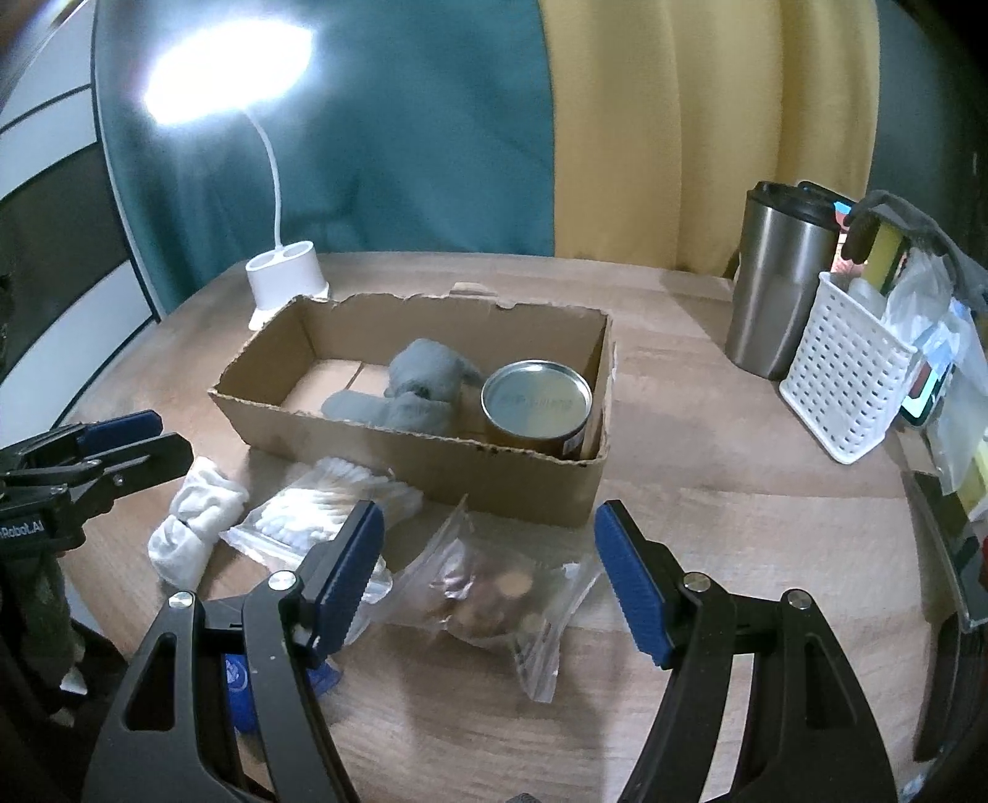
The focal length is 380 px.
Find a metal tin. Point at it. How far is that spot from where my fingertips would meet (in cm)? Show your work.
Where the fingertips would meet: pixel (493, 509), depth ~ 12.9 cm
Metal tin: pixel (533, 403), depth ~ 18.3 cm
Ahead = object depth - fingertip depth = 18.3 - 12.9 = 5.4 cm
Right of the fingertips ~ 2.0 cm
Down from the fingertips ~ -3.7 cm
Straight-line distance = sqrt(ahead**2 + right**2 + down**2) = sqrt(5.4**2 + 2.0**2 + (-3.7)**2) = 6.8 cm
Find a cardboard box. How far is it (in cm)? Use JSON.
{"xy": [313, 349], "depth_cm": 31.7}
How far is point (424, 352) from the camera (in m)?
0.25
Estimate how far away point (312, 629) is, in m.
0.06
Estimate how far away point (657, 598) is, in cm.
6.9
